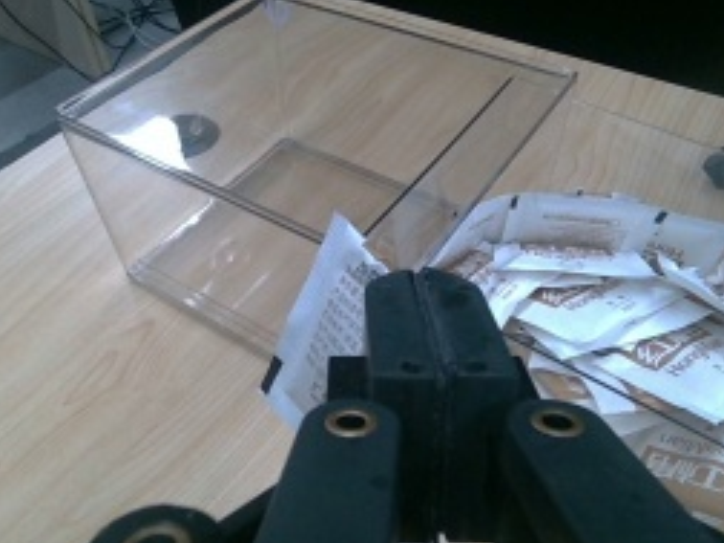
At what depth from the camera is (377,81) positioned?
1.187 feet

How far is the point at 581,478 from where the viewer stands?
6.3 centimetres

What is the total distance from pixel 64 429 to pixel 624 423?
0.814 feet

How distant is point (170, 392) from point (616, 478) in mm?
276

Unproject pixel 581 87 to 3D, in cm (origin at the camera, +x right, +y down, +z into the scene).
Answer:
(16.8, -14.1, 48.2)

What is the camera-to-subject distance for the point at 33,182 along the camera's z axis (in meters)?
0.418

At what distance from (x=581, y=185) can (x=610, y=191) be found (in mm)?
15

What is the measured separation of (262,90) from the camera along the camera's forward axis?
15.49 inches

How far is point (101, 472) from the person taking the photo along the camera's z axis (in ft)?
0.915

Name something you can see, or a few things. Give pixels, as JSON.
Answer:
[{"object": "clear box", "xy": [320, 159]}, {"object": "white sachet", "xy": [328, 320]}]

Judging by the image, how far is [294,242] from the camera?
0.232 meters

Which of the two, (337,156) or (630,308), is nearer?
(630,308)

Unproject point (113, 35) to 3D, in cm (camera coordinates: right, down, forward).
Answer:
(-65.9, -62.4, 165.3)

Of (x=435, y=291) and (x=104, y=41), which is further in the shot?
(x=104, y=41)

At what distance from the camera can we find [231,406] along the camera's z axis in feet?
0.987

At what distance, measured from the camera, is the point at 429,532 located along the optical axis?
82mm

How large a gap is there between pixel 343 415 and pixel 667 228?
26.0 centimetres
